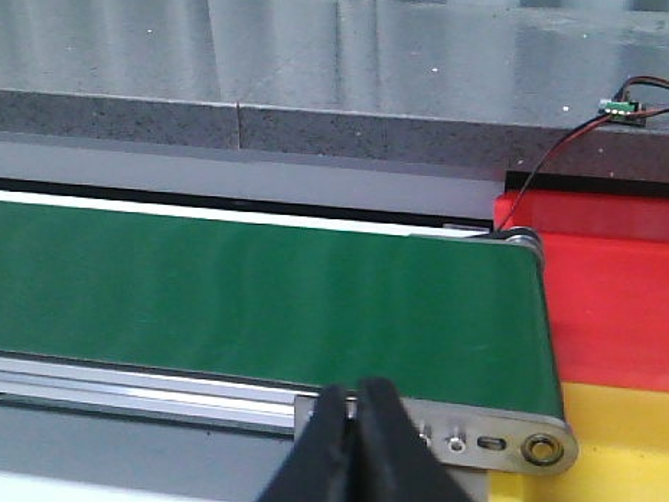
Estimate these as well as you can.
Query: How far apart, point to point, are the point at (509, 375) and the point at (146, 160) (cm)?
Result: 42.6 centimetres
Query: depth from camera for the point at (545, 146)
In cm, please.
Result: Depth: 53.8 centimetres.
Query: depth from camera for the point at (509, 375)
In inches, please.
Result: I'd estimate 12.0 inches.
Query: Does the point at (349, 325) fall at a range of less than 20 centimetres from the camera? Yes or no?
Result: No.
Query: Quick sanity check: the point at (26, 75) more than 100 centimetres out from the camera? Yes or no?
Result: No.
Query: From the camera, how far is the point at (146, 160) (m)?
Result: I'd estimate 0.630 metres.
